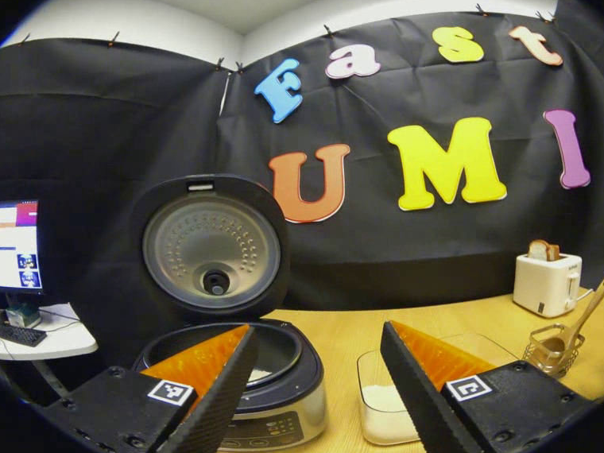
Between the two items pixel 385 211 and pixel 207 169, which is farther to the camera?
pixel 207 169

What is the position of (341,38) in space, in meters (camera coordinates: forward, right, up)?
(0.780, 0.146, 0.906)

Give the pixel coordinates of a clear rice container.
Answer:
(389, 405)

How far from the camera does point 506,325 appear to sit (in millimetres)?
407

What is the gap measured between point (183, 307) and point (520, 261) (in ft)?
2.532

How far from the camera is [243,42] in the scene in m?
1.513

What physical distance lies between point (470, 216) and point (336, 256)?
16.86 inches

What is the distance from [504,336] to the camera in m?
0.368

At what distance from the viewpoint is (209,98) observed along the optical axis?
3.273ft

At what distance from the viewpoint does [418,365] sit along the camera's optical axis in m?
0.086

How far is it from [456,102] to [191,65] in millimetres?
1146

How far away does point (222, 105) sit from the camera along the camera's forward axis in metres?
1.059

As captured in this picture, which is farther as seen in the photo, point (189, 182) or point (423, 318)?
point (423, 318)

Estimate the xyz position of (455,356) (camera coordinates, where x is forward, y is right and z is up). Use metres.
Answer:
(0.085, 0.069, -0.069)

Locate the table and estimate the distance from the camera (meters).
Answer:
(491, 319), 0.468 meters

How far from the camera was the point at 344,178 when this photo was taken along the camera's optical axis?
0.781 metres

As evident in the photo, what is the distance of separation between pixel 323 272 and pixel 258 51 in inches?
70.17

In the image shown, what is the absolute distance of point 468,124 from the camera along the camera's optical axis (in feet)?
1.842

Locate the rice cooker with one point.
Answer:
(260, 401)

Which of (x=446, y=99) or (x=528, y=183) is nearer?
(x=528, y=183)
